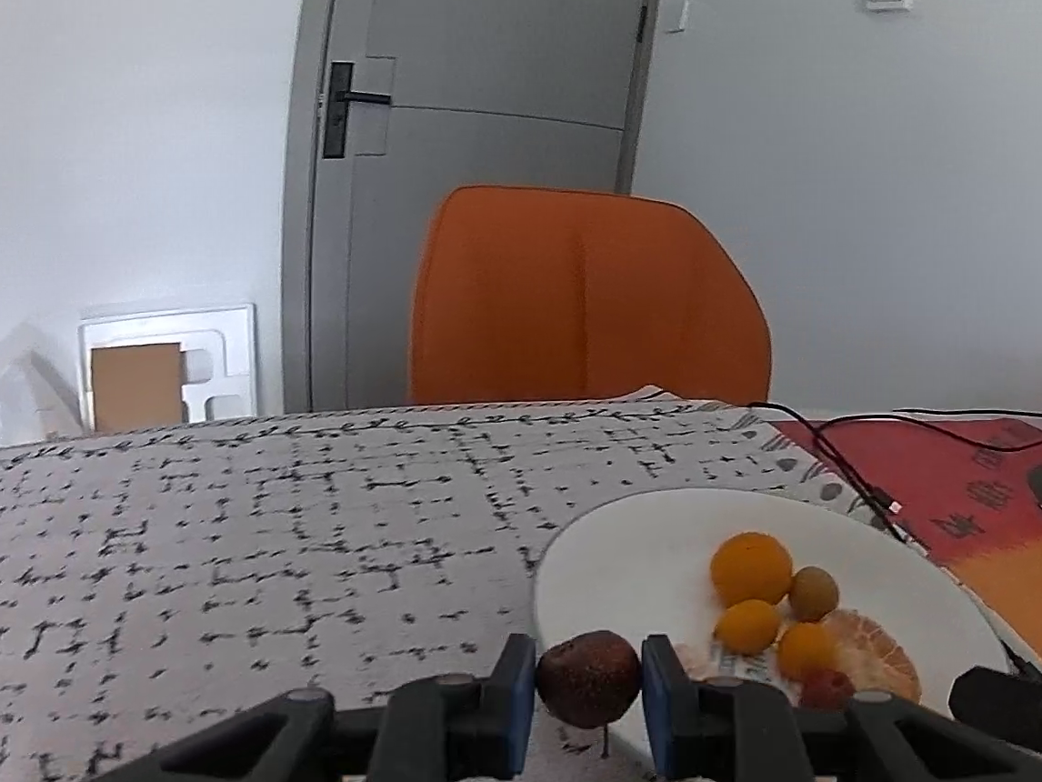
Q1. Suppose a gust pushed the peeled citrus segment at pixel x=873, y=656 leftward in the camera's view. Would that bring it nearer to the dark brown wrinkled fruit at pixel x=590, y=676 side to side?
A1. Yes

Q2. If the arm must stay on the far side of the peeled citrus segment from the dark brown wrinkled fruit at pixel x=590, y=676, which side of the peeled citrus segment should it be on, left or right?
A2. Right

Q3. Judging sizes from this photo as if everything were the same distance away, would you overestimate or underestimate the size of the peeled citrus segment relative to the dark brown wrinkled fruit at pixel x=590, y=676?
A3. Underestimate

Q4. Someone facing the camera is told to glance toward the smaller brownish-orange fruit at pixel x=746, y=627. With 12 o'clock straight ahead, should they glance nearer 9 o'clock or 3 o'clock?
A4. 9 o'clock

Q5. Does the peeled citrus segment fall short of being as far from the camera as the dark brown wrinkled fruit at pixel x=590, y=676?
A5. No

